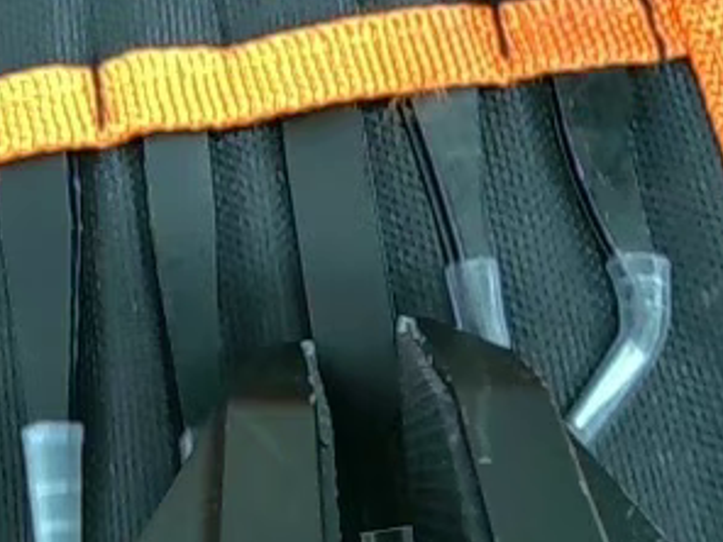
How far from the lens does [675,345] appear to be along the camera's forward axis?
0.11 metres

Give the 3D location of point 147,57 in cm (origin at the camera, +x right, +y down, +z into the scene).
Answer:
(-2.5, -2.5, 11.0)

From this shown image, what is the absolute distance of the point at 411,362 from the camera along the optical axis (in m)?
0.09

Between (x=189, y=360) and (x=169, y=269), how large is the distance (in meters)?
0.01

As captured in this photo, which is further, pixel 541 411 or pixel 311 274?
pixel 311 274

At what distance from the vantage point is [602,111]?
4.45 inches

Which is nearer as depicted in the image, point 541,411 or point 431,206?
point 541,411

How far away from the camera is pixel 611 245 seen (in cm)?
10.9

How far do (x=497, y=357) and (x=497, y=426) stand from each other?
1.1cm

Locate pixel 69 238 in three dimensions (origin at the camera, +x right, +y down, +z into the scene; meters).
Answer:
(-0.032, -0.004, 0.105)

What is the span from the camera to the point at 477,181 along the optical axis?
109 mm

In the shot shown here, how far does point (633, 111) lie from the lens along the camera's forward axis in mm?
115

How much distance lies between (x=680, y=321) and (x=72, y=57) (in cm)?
7.5

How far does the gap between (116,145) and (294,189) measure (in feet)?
0.07

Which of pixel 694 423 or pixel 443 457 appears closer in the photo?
pixel 443 457

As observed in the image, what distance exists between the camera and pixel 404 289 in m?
0.11

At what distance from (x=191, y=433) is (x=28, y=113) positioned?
1.62 inches

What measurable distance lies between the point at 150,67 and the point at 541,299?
2.02 inches

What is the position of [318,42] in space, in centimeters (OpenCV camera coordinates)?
(-0.5, -2.6, 11.1)

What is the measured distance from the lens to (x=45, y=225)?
10.5 centimetres

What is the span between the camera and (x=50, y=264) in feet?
0.34
